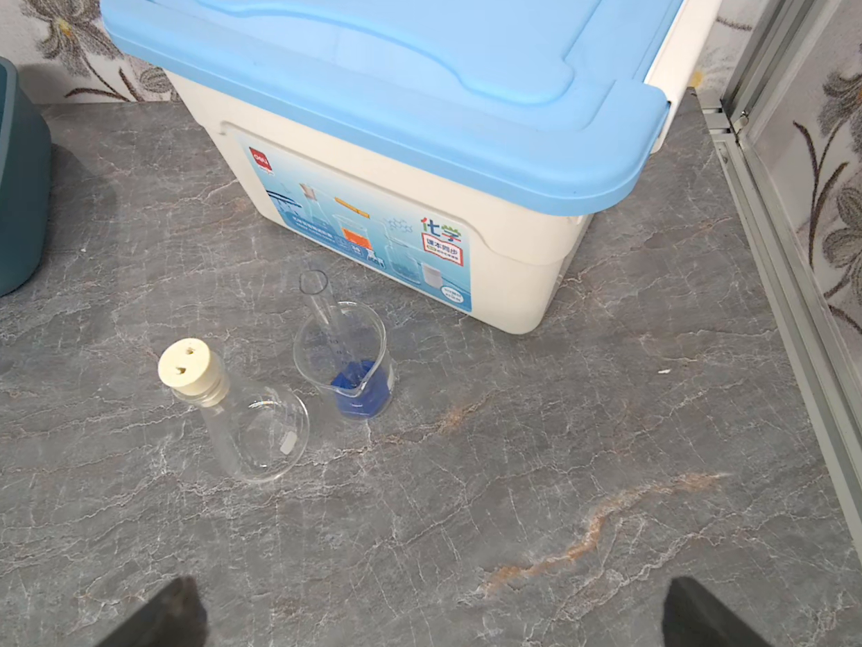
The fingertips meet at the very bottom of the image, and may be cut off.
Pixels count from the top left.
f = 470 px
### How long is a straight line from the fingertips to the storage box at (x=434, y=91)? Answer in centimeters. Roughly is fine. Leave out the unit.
21

